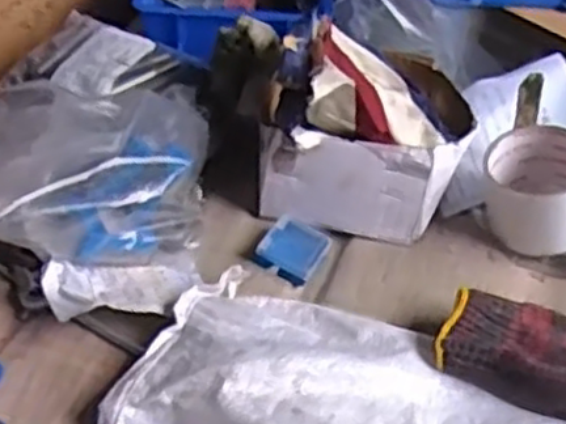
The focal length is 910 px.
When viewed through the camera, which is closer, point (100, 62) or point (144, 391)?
point (144, 391)

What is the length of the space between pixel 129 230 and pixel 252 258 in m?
0.088

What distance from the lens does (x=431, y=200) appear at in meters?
0.673

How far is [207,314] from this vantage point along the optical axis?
0.589 meters

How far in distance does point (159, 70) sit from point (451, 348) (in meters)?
0.348

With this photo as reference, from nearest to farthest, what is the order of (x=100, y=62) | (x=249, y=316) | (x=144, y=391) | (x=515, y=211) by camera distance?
(x=144, y=391) → (x=249, y=316) → (x=515, y=211) → (x=100, y=62)

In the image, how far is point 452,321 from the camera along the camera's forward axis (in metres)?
0.578

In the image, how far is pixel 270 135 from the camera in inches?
25.97

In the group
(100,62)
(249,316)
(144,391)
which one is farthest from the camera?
(100,62)

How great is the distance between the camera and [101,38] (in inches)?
29.85

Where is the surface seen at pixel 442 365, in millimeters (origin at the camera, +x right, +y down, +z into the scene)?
(100, 96, 564)

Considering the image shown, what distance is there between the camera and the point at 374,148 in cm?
65.0

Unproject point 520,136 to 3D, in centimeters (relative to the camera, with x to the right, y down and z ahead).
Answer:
(18.5, -5.8, 68.8)

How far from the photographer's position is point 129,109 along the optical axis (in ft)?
1.892

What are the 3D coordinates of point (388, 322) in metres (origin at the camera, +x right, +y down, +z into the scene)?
(0.070, 0.074, 0.604)

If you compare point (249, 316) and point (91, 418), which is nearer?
point (91, 418)

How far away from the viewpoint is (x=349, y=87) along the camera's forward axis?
61.9 cm

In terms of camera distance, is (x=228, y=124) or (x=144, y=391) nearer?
(x=144, y=391)

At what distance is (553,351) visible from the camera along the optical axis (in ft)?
1.865

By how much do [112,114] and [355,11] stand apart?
297 mm

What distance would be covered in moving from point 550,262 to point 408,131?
0.148 metres

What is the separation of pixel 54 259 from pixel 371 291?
0.704 feet

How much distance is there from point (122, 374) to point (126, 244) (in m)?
0.102
